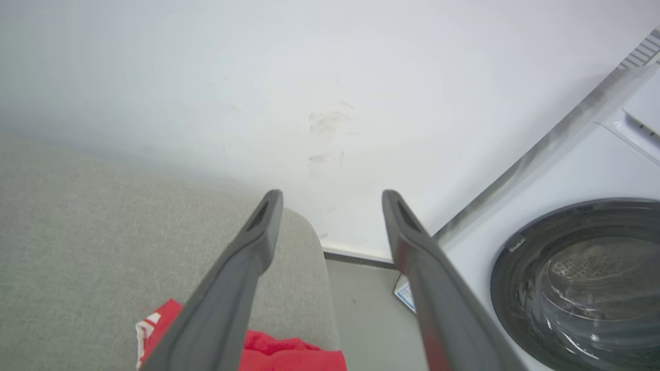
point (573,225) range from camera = 0.605 m.
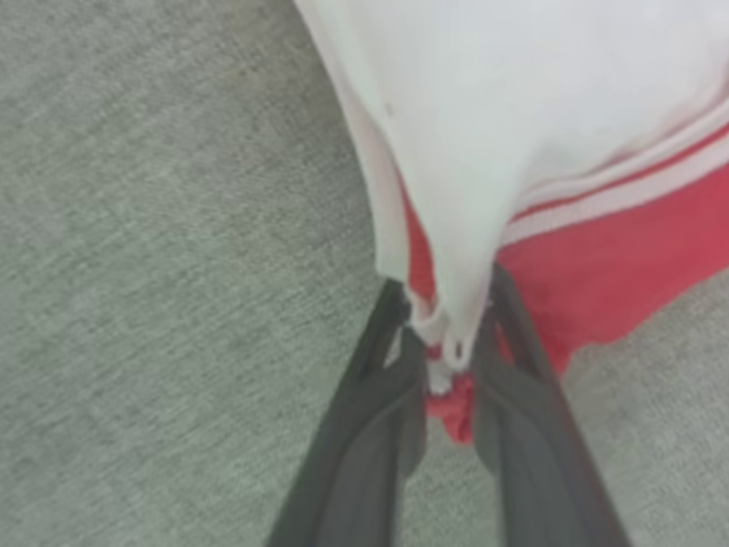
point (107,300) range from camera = 0.129 m.
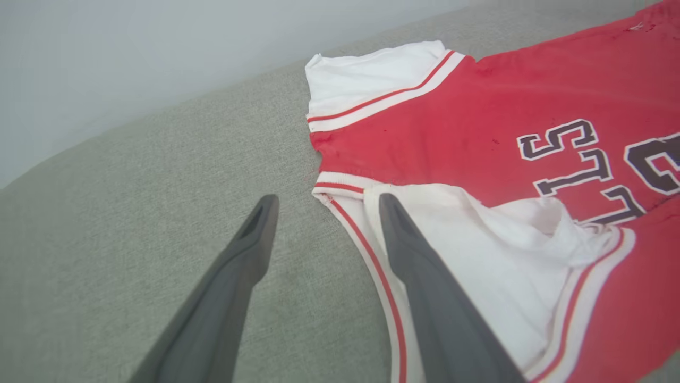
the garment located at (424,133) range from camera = 0.223 m.
